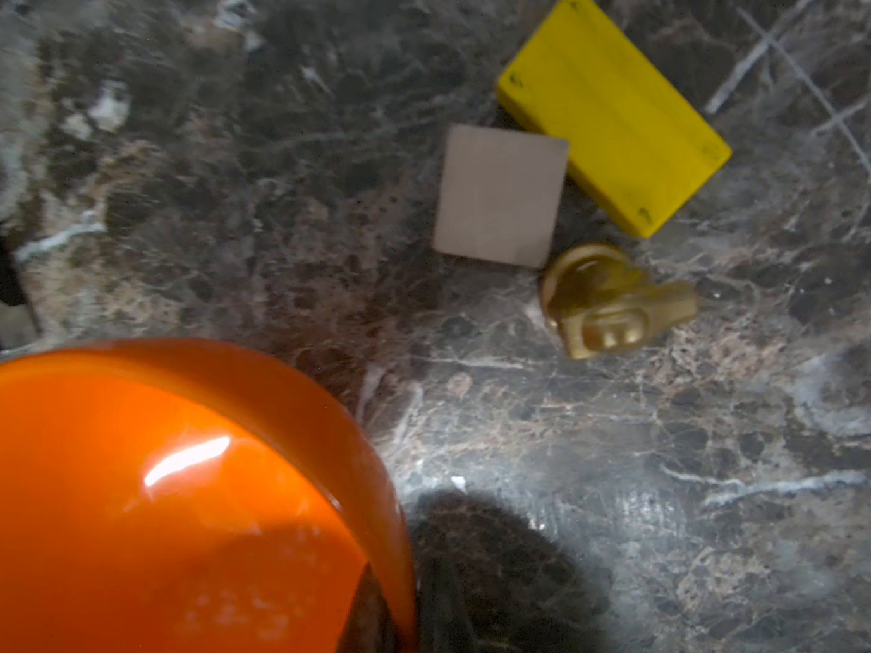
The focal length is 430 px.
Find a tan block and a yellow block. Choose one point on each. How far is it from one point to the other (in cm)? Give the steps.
Tan block: pixel (500, 194), depth ≈ 10.8 cm
Yellow block: pixel (614, 112), depth ≈ 11.4 cm
Gap across the image ≈ 3.9 cm
Depth gap = 11.4 − 10.8 = 0.6 cm
Distance = √(gap across the image² + depth gap²) = √(3.9² + 0.6²) = 3.9 cm
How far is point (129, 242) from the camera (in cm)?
15.9
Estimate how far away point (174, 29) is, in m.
0.141
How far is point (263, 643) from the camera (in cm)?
11.9
